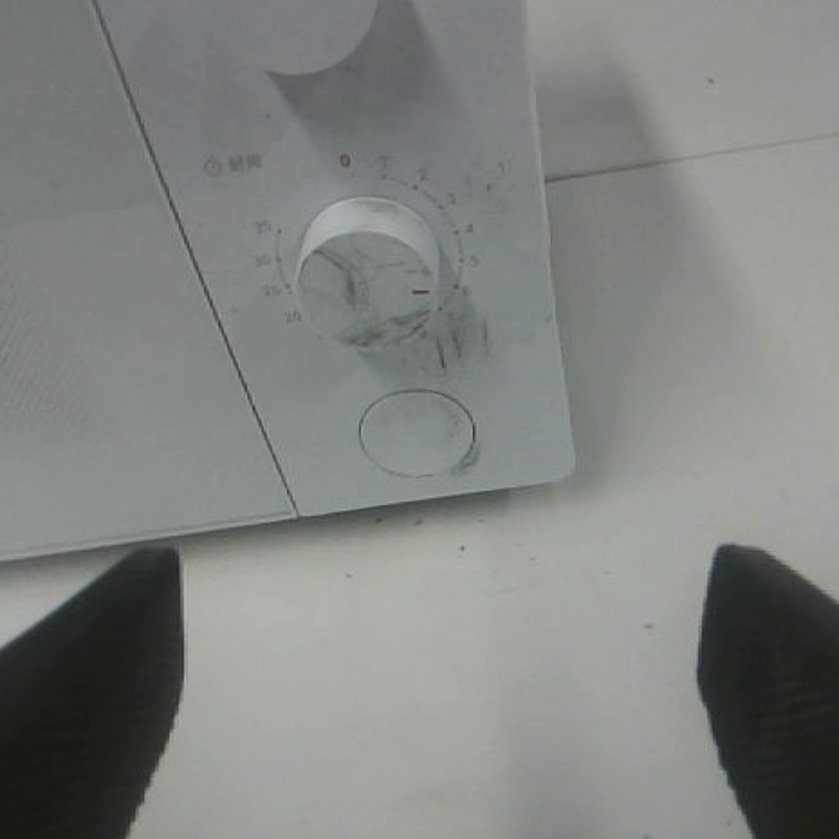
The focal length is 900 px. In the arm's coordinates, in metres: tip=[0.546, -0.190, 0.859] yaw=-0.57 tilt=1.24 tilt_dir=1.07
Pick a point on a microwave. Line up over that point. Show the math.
Microwave: pixel (210, 231)
Where the gripper would land: below the image
Gap right in the image ≈ -0.062 m
Gap up in the image ≈ 0.131 m
Image right, in the arm's axes = (cos(yaw), sin(yaw)) = (cos(-0.57), sin(-0.57)) = (0.842, -0.540)
Image up, in the arm's axes = (-sin(yaw), cos(yaw)) = (0.540, 0.842)
Move = gap right × image right + gap up × image up = -0.062 × (0.842, -0.540) + 0.131 × (0.540, 0.842) = (0.019, 0.144) m
Target = tip + move = (0.546, -0.190) + (0.019, 0.144) = (0.565, -0.046) m
Distance to move = √(0.019² + 0.144²) = 0.145 m
Lined up to begin with (within 0.02 m)? 0.145 ≥ 0.02, so no
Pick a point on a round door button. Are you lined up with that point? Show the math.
Round door button: pixel (417, 433)
Where the gripper would land: below the image
Gap right in the image ≈ -0.020 m
Gap up in the image ≈ 0.126 m
Image right, in the arm's axes = (cos(yaw), sin(yaw)) = (cos(-0.57), sin(-0.57)) = (0.842, -0.540)
Image up, in the arm's axes = (-sin(yaw), cos(yaw)) = (0.540, 0.842)
Move = gap right × image right + gap up × image up = -0.020 × (0.842, -0.540) + 0.126 × (0.540, 0.842) = (0.051, 0.117) m
Target = tip + move = (0.546, -0.190) + (0.051, 0.117) = (0.597, -0.073) m
Distance to move = √(0.051² + 0.117²) = 0.128 m
Lined up (within 0.02 m)? 0.128 ≥ 0.02, so no
